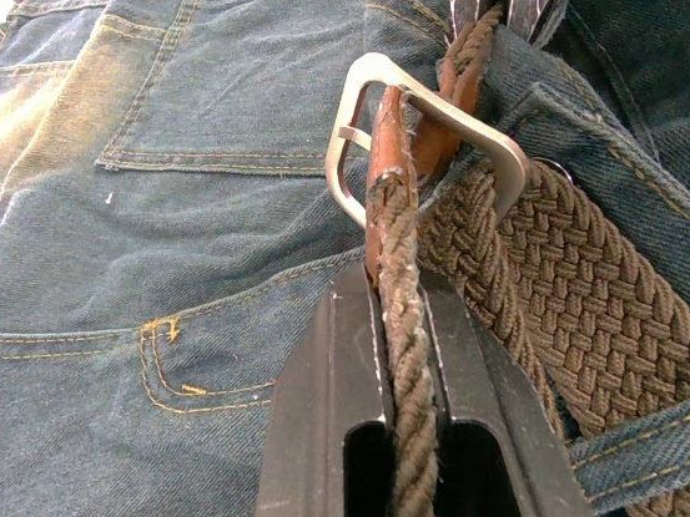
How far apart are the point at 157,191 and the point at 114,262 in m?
0.04

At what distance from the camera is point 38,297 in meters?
0.20

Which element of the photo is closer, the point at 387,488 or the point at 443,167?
the point at 387,488

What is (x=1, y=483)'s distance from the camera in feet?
0.57

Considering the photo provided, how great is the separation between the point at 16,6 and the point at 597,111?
45.6 centimetres

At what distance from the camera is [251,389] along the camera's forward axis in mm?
157

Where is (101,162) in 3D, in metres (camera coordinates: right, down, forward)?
(-0.120, -0.047, 0.242)

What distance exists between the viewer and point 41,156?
253 mm

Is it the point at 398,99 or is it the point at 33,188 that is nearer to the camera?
the point at 398,99

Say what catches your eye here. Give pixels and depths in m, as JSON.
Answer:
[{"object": "silver buckle", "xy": [426, 137], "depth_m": 0.095}]

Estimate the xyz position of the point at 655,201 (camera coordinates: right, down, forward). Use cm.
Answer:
(6.3, -1.2, 10.0)

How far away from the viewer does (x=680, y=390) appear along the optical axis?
3.51 inches

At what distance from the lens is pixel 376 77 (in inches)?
3.70

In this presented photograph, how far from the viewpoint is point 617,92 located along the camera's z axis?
0.15 metres

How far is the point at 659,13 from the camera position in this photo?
138 millimetres

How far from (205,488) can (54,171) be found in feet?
0.60

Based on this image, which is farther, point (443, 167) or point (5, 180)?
point (5, 180)

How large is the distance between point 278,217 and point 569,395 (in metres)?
0.12
